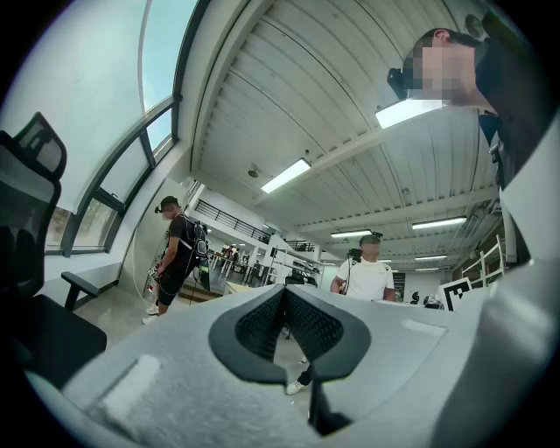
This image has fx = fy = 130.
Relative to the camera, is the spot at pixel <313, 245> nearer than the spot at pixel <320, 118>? No.
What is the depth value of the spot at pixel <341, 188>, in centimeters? 229 cm.
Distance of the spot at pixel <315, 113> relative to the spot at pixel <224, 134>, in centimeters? 148 cm.
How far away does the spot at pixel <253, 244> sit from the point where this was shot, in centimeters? 461 cm.
